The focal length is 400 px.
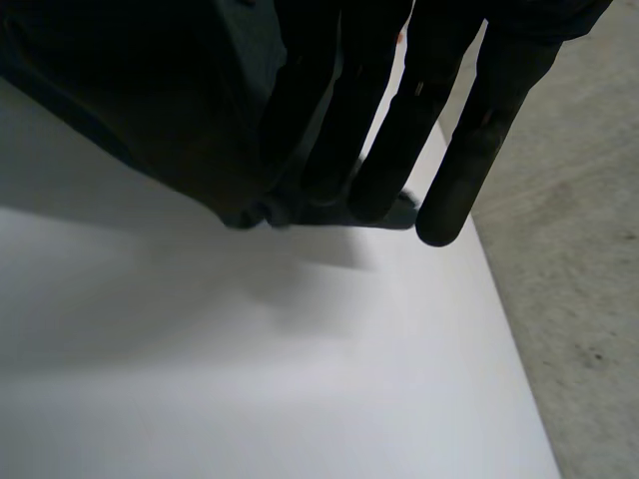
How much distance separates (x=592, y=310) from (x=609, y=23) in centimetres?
35.8

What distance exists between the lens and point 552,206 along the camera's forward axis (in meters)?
0.485

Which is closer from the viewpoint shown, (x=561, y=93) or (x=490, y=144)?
(x=490, y=144)

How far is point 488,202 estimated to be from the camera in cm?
54.0

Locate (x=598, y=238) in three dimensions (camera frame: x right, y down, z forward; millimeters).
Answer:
(323, 2, 445)

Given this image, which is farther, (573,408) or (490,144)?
(573,408)

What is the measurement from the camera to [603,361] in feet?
1.368

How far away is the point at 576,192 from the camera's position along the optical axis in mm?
471

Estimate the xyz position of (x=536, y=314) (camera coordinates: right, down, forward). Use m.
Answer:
(0.265, 0.095, 0.470)

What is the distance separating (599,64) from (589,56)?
0.019m

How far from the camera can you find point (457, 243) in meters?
0.470

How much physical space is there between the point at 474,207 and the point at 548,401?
257 mm

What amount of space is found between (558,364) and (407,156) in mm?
431

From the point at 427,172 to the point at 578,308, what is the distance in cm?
23.3

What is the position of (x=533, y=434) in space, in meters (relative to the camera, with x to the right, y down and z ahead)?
(0.230, 0.210, 0.411)

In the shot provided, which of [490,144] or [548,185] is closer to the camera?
[490,144]

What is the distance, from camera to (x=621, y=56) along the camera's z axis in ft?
1.544

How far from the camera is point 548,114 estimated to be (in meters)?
0.512

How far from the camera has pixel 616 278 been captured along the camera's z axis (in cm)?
42.6

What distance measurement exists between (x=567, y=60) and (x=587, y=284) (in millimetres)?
295

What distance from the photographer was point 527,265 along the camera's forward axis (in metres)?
0.489
